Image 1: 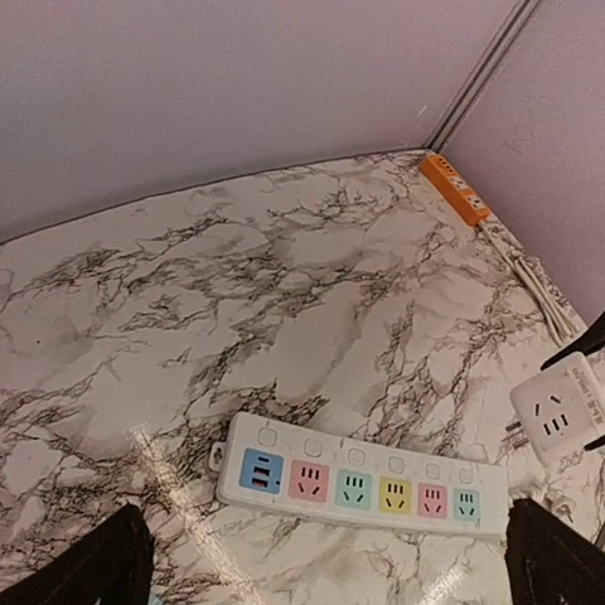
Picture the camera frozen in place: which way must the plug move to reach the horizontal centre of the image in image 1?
left
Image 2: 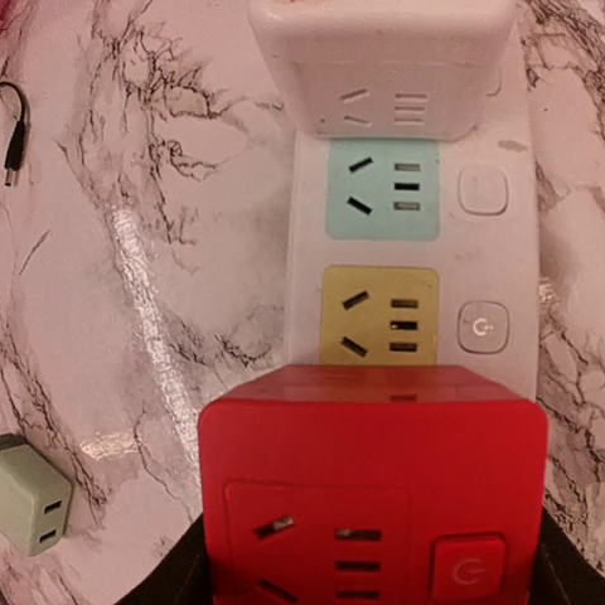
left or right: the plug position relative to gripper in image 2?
left
